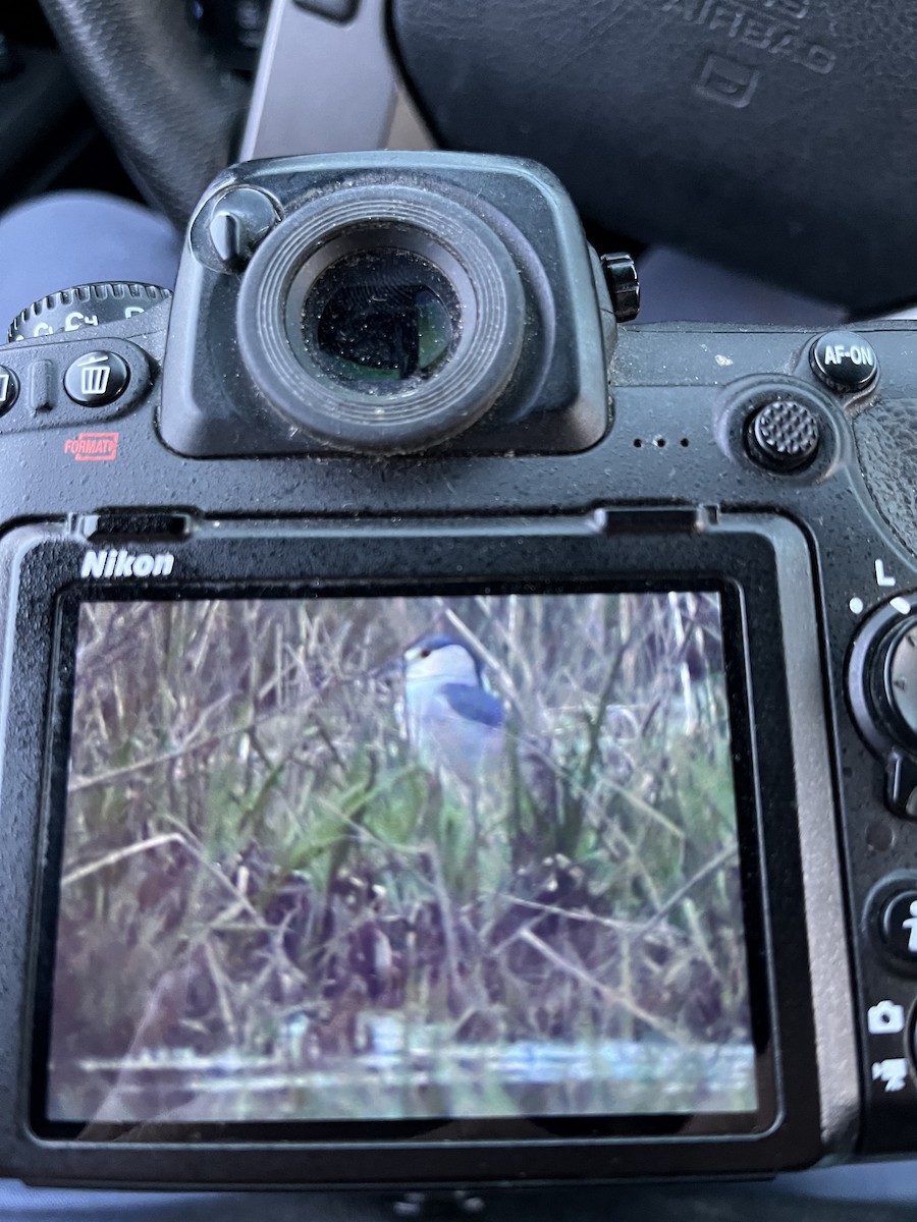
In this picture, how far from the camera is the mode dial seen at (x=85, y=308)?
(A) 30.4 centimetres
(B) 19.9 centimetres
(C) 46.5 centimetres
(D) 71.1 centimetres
B

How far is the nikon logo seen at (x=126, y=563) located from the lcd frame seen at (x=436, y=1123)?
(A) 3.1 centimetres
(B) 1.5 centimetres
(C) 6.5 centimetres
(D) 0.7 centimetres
C

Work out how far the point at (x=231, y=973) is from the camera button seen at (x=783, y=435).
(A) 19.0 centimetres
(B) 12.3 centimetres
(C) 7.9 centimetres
C

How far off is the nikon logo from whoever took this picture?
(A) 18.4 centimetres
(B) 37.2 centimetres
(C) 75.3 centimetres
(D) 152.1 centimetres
A

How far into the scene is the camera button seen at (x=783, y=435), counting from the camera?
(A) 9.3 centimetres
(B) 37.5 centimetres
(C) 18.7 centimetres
C

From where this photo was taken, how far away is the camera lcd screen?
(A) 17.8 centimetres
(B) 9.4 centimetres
A

